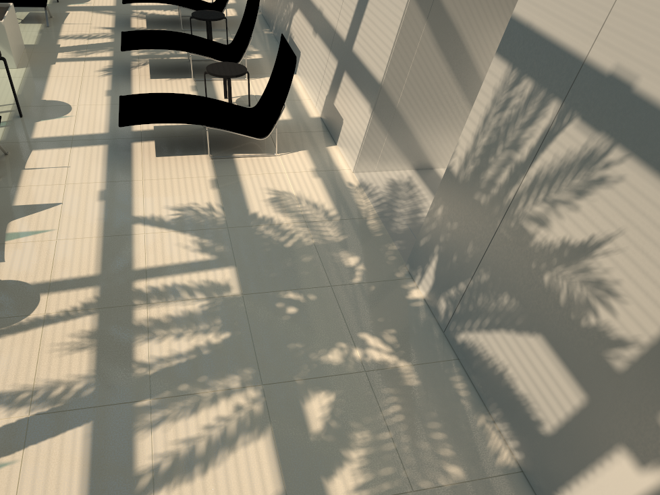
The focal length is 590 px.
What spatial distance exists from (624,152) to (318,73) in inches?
244

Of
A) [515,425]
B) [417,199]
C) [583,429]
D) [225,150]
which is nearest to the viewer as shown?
[583,429]

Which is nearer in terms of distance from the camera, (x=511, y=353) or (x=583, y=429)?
(x=583, y=429)

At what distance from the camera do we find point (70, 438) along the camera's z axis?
385cm

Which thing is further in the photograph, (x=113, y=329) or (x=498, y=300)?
(x=113, y=329)

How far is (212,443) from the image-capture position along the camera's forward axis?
12.7 ft

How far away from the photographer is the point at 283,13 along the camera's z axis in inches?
448

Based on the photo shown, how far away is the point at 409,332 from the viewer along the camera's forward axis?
5.00 m

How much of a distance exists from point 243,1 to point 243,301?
1030cm

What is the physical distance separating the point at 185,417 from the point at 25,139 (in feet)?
16.7

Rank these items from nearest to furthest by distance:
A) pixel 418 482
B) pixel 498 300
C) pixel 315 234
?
pixel 418 482, pixel 498 300, pixel 315 234

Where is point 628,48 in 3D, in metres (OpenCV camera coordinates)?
(1.71, -1.12, 3.61)

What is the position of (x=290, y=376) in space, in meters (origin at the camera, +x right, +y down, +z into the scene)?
(-0.31, 0.99, 4.47)

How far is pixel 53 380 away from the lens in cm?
428

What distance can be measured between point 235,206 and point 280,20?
6.11m

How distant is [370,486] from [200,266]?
2813 millimetres

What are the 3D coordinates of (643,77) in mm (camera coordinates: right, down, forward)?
(1738, -925, 3470)

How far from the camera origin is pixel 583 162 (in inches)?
149

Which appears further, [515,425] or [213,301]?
[213,301]

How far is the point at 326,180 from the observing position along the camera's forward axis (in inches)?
284

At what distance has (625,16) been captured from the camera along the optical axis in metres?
3.67

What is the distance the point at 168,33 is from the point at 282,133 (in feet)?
10.2

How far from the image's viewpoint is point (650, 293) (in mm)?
3157
